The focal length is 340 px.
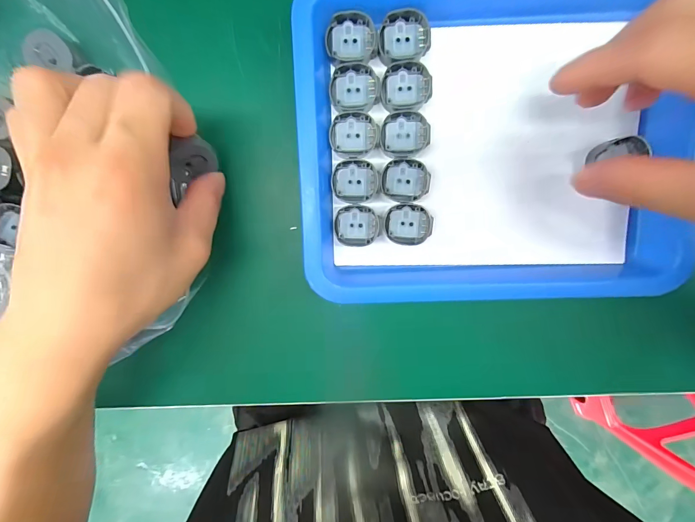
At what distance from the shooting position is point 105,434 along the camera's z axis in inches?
40.42

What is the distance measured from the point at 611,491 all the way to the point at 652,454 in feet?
1.396

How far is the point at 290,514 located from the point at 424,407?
0.119 m

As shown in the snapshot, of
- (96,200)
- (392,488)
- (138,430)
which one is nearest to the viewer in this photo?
(96,200)

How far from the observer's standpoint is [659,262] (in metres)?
0.197

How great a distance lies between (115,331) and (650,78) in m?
0.230

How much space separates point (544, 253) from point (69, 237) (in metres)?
0.249

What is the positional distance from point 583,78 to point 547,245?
0.104 meters

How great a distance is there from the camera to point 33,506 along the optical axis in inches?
6.79

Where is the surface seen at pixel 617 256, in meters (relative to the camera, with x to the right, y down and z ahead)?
(0.167, -0.003, 0.212)

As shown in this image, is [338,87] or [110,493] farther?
[110,493]

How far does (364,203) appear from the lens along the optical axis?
0.207m

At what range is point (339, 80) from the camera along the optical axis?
19.6cm

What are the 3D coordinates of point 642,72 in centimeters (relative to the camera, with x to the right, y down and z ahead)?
(10.6, -6.7, 12.2)

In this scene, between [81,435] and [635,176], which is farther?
[81,435]

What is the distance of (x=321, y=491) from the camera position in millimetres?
232

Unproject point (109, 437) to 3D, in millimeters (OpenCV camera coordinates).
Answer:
(-718, 530, 1030)

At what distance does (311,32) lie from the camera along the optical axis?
180mm

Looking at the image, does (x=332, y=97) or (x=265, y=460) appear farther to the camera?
(x=265, y=460)

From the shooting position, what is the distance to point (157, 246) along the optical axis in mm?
151

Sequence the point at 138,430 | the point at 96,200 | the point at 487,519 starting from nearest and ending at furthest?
the point at 96,200 < the point at 487,519 < the point at 138,430

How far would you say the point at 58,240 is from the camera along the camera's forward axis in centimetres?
13.4

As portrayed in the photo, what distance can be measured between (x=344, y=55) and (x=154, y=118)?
11.0 centimetres
